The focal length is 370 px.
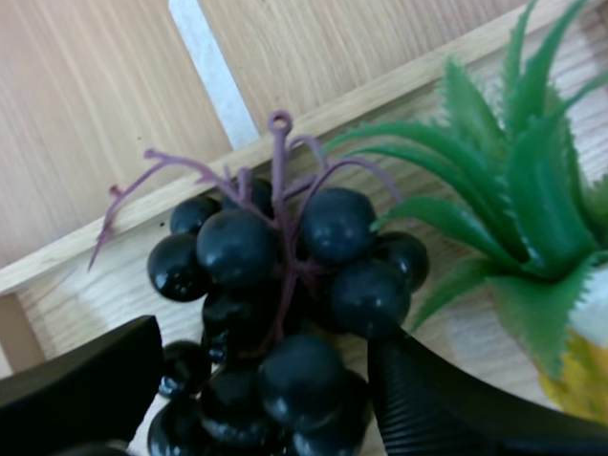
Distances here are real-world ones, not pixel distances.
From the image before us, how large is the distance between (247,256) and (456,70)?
0.240ft

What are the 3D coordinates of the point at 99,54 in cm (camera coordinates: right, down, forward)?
(-8.6, -7.3, 15.5)

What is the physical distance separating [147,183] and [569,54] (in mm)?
158

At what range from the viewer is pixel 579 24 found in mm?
112

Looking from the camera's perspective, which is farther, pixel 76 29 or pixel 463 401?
pixel 76 29

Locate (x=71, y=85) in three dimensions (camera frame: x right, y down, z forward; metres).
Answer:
(-0.100, -0.062, 0.159)

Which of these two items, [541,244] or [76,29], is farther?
[76,29]

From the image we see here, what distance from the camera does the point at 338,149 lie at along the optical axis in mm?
128

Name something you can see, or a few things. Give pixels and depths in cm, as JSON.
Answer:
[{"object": "grapes", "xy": [237, 247], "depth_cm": 8.7}]

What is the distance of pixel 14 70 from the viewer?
0.538 ft

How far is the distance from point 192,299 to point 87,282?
0.083 metres

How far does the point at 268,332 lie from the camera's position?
101 mm

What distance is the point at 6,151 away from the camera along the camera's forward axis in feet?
0.555

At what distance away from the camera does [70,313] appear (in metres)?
0.160

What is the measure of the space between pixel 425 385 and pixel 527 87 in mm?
60

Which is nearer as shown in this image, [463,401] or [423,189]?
[463,401]

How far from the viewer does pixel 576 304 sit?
0.074 metres

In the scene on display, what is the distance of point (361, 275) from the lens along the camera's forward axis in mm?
88
